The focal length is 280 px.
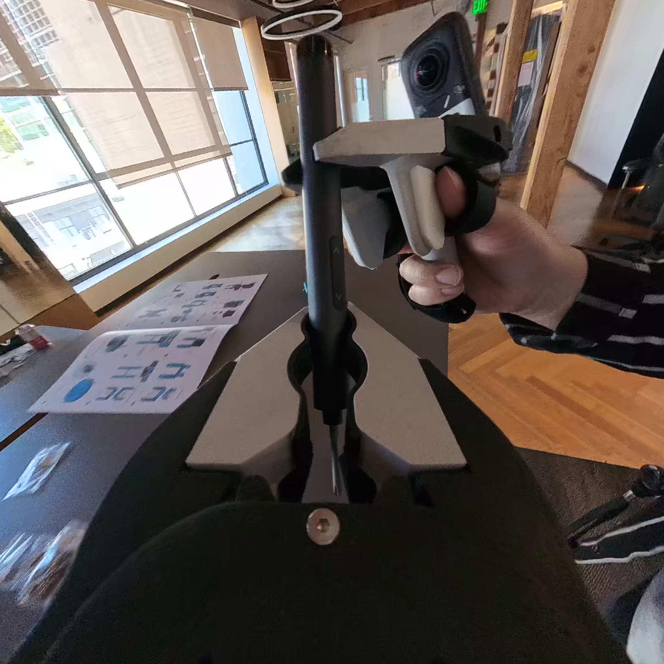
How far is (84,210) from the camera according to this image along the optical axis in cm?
313.4

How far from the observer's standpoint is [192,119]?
13.944 feet

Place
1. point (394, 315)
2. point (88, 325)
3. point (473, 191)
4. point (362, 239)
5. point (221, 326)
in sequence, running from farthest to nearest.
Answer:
point (88, 325)
point (221, 326)
point (394, 315)
point (362, 239)
point (473, 191)

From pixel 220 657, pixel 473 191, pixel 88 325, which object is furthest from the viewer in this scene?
pixel 88 325

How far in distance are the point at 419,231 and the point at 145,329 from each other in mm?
629

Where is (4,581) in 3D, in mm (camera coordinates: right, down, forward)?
(-308, 235, 262)

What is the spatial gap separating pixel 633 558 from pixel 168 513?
149.1 centimetres

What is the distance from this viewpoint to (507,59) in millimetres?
3144

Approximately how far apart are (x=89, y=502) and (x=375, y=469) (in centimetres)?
40.3

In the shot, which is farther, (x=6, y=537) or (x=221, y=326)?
(x=221, y=326)

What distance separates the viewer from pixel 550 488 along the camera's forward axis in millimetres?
1146

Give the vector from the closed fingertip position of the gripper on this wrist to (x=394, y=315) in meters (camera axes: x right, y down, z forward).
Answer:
(0.112, -0.015, 0.342)

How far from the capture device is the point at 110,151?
129.81 inches

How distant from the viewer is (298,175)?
0.12 m

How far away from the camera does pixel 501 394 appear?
1.53 metres

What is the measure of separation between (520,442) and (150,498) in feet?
5.36

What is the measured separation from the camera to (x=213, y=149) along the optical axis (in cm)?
467.2

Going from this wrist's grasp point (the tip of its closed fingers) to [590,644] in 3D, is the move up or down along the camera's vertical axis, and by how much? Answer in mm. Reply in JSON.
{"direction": "down", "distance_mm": 60}

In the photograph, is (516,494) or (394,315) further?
(394,315)

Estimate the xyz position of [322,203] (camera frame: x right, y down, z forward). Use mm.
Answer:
(-4, -50, 109)

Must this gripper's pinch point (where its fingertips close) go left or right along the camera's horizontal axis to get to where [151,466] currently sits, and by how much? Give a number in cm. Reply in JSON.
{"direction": "left", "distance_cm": 4.1}

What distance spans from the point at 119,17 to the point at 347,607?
212.65 inches

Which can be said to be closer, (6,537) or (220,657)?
(220,657)

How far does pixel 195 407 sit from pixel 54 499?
0.41m

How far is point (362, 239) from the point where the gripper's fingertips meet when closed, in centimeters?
4.5

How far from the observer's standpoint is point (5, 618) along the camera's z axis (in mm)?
241

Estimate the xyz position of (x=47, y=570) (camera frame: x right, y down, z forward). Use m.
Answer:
(-0.268, 0.224, 0.263)
